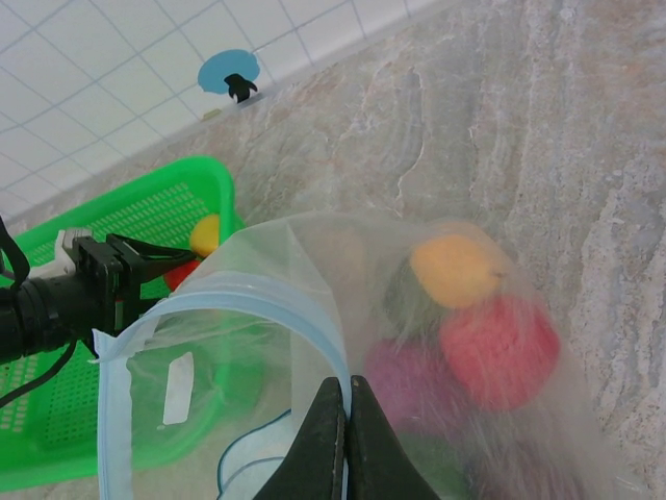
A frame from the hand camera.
Query: I'd like to know the distance between pixel (641, 46) and pixel (365, 391). Answer in inches. Return JSON.
Result: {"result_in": 16.8}
Query: Based on this photo, what's the distance between pixel (607, 150) and pixel (475, 339) (inches)? Return JSON.
Result: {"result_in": 7.6}
Query: Would you say pixel (181, 254) sits under 10 in away from the camera? Return JSON.
Result: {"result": false}
